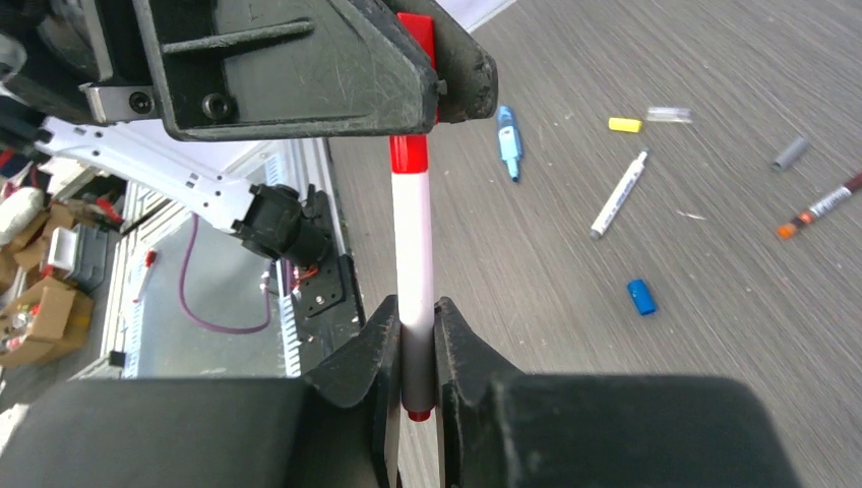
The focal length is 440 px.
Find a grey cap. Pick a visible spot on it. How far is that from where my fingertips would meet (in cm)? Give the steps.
Where the fingertips would meet: at (416, 302), depth: about 14.9 cm
Grey cap: at (788, 151), depth: about 38.6 cm
Ahead = object depth - fingertip depth = 38.6 - 14.9 = 23.7 cm
Right of the fingertips: about 32.5 cm
Down from the fingertips: about -10.5 cm
Total distance = sqrt(ahead^2 + right^2 + down^2) = sqrt(23.7^2 + 32.5^2 + (-10.5)^2) = 41.6 cm
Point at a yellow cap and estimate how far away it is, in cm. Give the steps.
Location: (624, 124)
Edge pixels: (608, 123), (641, 126)
Size in the image = sqrt((641 - 608)^2 + (126 - 123)^2) = 33 px
True size: about 3.4 cm
Distance from the camera = focal length * true size / size in the image = 440 * 3.4 / 33 = 45.3 cm
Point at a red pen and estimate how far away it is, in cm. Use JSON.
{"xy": [414, 254], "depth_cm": 11.2}
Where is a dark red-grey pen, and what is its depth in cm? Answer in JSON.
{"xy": [824, 201], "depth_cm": 36.0}
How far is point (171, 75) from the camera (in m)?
0.113
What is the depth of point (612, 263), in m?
0.435
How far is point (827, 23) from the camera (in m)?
0.420
